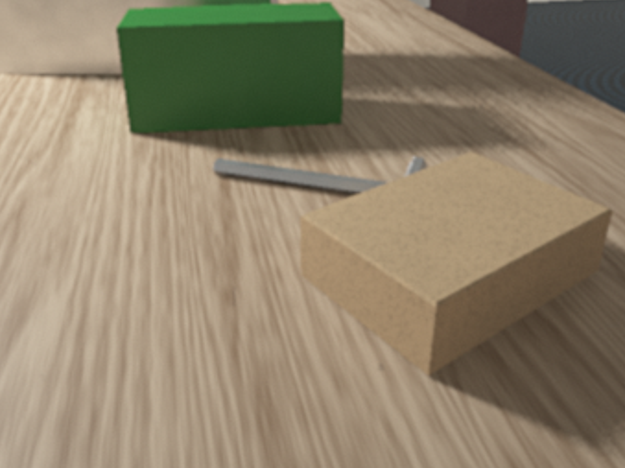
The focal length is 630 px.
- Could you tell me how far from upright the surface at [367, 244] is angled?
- 89°
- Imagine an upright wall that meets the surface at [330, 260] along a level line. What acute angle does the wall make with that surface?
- 0°
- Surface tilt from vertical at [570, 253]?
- 0°
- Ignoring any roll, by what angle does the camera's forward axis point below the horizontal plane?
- 32°
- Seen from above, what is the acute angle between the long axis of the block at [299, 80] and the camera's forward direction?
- 82°
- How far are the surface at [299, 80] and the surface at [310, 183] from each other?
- 7.3 cm
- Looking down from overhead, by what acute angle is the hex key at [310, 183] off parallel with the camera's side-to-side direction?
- 17°
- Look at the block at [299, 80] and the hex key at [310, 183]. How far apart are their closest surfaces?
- 4.6 cm
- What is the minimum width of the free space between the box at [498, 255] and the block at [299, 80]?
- 9.4 cm
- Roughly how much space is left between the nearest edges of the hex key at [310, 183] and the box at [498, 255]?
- 1.0 cm
